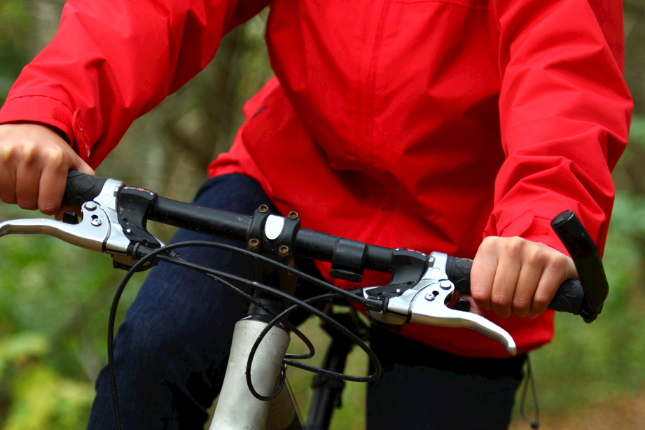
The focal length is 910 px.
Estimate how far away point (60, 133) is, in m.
0.82
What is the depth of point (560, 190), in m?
0.79
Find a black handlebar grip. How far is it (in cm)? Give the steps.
Location: (557, 304)
Edge pixels: (445, 269), (582, 301)
Apparent size = √((582 − 445)² + (301 − 269)²) = 141 px
True size ≈ 11.3 cm
Distance from the camera = focal length × true size / apparent size = 910 × 11.3 / 141 = 72.9 cm
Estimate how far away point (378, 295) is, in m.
0.74
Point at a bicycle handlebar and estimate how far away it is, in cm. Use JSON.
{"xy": [295, 235], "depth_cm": 76.0}
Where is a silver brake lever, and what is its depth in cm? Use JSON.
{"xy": [85, 231], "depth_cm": 76.1}
